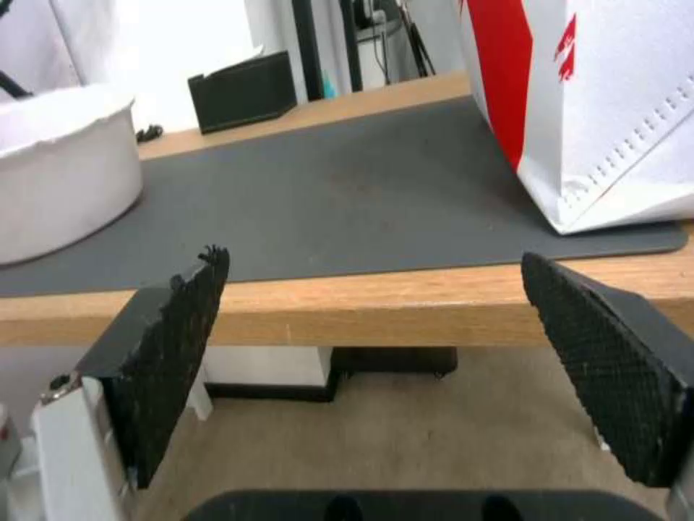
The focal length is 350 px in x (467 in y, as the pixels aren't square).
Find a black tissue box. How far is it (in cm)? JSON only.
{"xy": [251, 91], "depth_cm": 75.8}
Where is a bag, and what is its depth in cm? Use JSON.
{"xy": [582, 82], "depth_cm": 19.9}
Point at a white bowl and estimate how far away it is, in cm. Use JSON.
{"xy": [71, 174], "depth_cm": 40.7}
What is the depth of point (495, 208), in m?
0.284
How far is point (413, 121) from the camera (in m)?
0.513
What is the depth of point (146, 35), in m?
0.904
